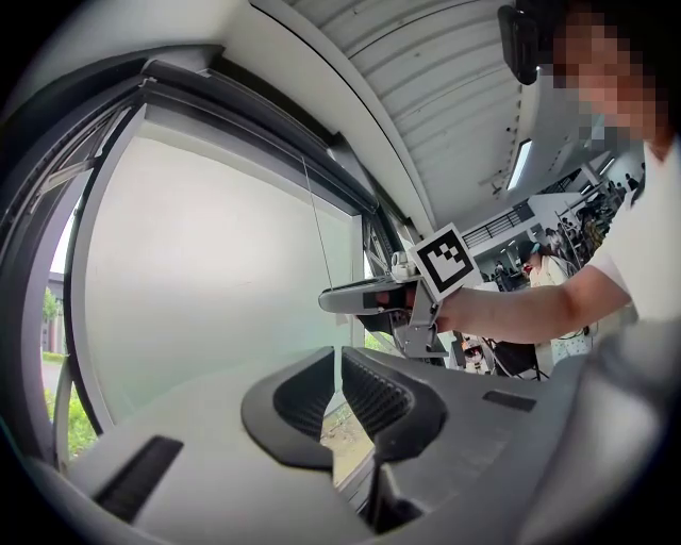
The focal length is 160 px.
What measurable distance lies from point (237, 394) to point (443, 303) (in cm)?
45.3

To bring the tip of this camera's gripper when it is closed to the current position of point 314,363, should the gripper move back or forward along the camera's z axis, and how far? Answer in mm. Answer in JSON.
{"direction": "back", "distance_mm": 29}

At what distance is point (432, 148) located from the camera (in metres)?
1.449

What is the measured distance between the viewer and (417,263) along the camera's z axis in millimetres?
156

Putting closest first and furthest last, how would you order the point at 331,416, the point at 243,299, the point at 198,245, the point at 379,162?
the point at 198,245 → the point at 243,299 → the point at 331,416 → the point at 379,162

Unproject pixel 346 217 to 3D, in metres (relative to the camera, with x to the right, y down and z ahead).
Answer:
(0.031, -0.229, 0.665)

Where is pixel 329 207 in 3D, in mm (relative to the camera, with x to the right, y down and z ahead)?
(-37, -242, 580)

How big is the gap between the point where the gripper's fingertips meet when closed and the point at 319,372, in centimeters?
3.3

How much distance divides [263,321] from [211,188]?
1.092 ft

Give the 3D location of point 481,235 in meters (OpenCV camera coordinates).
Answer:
(4.185, -1.043, 3.761)

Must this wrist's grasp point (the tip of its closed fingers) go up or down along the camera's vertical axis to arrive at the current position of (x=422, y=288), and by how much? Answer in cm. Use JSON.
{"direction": "up", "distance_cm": 3.5}

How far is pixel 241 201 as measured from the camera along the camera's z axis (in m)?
0.331

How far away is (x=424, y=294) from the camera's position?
0.158 meters

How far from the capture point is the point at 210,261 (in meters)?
0.279

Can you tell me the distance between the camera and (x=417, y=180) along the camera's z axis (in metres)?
1.673

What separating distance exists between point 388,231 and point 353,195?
21.1cm

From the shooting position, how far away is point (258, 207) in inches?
14.38

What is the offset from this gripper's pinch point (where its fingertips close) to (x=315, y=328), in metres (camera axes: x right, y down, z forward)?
(-0.084, 0.132, 0.390)

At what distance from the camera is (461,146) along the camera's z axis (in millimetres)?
1419

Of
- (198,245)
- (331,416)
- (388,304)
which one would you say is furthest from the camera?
(331,416)

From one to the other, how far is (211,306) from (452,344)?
2440 millimetres

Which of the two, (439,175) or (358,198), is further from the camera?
(439,175)

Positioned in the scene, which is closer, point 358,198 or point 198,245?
point 198,245

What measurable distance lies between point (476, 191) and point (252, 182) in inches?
145.02

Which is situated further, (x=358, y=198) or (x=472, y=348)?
(x=472, y=348)

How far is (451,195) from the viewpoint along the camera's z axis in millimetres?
2357

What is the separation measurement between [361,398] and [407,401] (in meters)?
0.039
